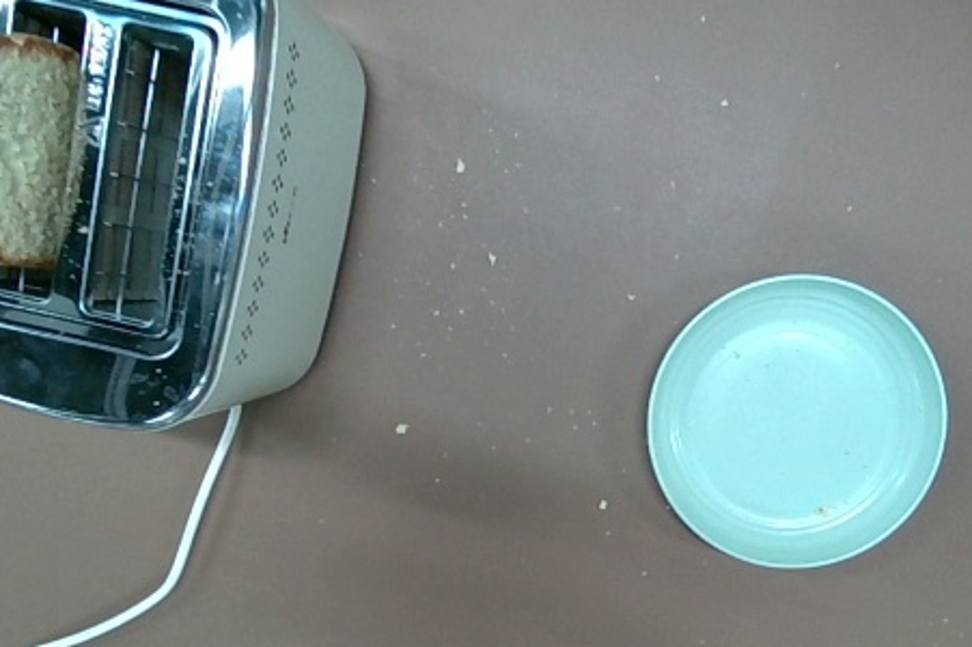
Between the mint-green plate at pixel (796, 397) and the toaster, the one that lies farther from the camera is the mint-green plate.
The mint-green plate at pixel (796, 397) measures 19.8 cm across.
